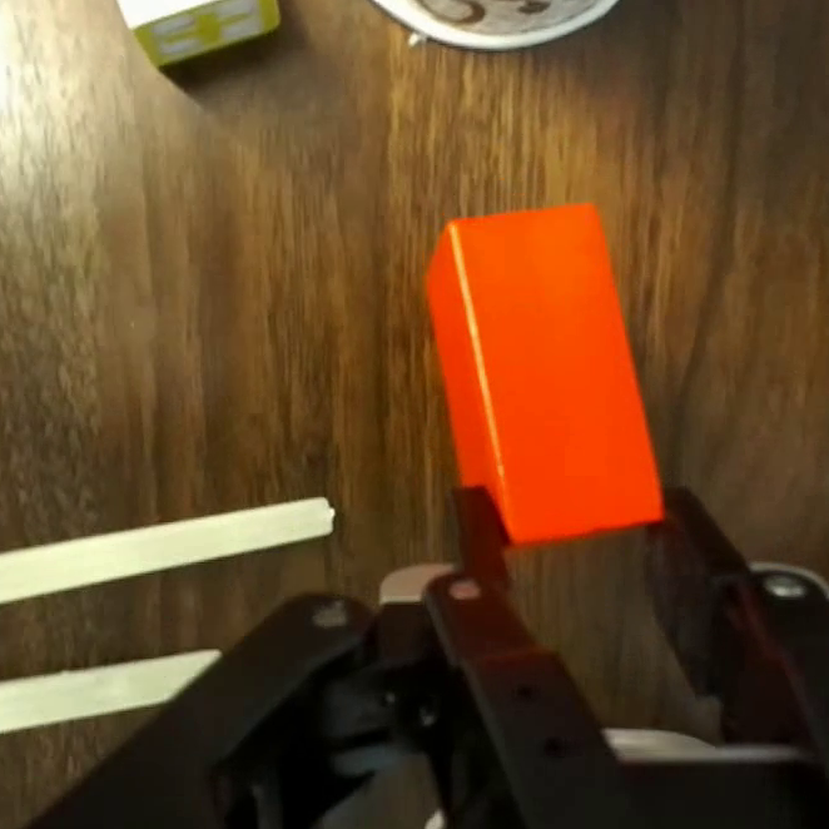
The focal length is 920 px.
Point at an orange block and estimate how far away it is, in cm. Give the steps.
Position in the image: (535, 355)
Edges: (511, 214), (570, 537)
Apparent size = √((570 - 511)² + (537 - 214)²) = 328 px
Physical size ≈ 5.8 cm
Distance from the camera = focal length · physical size / apparent size = 920 · 5.8 / 328 = 16.3 cm
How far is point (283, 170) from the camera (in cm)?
20.6
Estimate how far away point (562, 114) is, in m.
0.21
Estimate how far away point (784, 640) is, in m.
0.11
